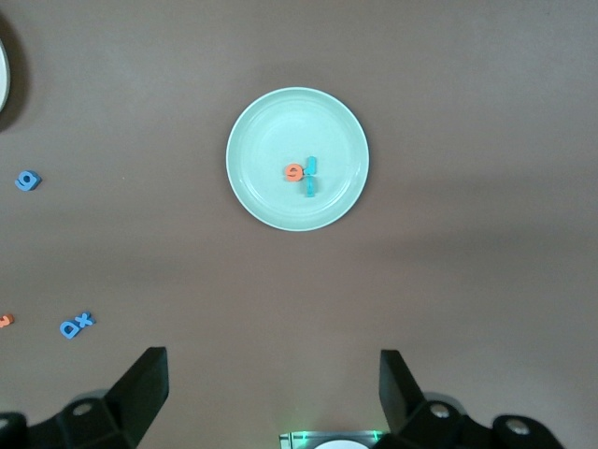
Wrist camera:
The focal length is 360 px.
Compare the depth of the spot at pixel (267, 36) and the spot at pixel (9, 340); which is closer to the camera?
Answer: the spot at pixel (267, 36)
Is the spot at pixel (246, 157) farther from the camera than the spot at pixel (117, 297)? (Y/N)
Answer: N
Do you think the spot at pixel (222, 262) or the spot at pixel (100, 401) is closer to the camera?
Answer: the spot at pixel (100, 401)
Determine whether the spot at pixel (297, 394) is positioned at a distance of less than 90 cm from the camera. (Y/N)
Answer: Y
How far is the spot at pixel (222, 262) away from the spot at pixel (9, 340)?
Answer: approx. 42.8 cm
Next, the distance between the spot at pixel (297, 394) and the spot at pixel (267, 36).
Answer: approx. 58.3 cm
